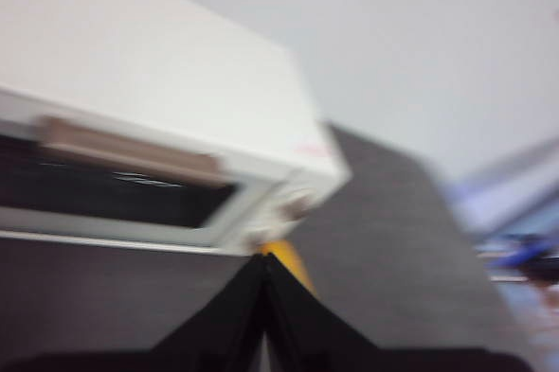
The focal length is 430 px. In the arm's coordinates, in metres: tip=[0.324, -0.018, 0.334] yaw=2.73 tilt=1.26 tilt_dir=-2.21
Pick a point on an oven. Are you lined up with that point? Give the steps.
Oven: pixel (141, 95)
Spot straight below the gripper: below the picture
Error right in the picture ≈ -0.038 m
Error up in the picture ≈ 0.212 m
Picture right, in the arm's axes = (cos(yaw), sin(yaw)) = (cos(2.73), sin(2.73)) = (-0.916, 0.400)
Picture up, in the arm's axes = (-sin(yaw), cos(yaw)) = (-0.400, -0.916)
Move = error right × picture right + error up × picture up = -0.038 × (-0.916, 0.400) + 0.212 × (-0.400, -0.916) = (-0.050, -0.209) m
New position = tip + move = (0.324, -0.018) + (-0.050, -0.209) = (0.274, -0.227) m
Length of the move = √((-0.050)² + (-0.209)²) = 0.215 m
Lined up (within 0.02 m)? 0.215 ≥ 0.02, so no
